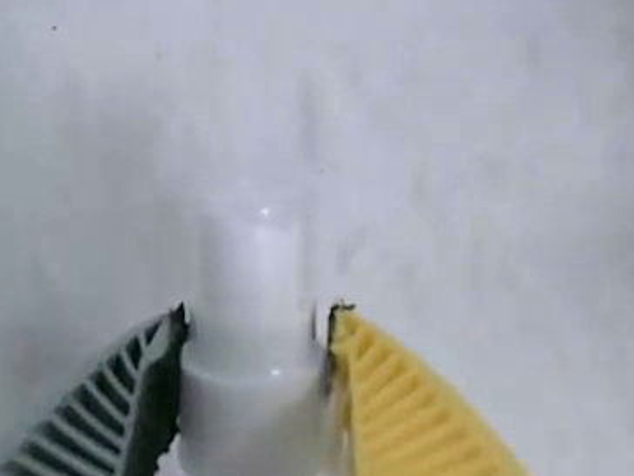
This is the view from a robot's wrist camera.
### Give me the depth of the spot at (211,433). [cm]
12 cm.

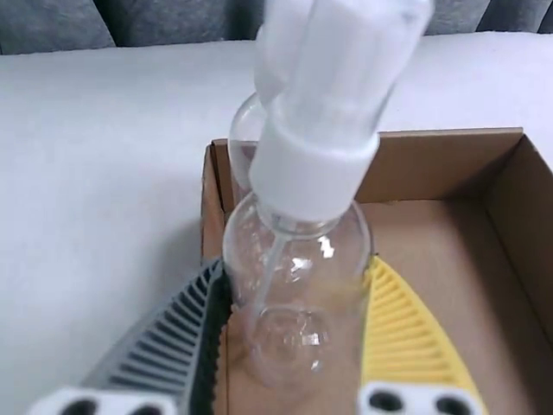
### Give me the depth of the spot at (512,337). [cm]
23 cm.

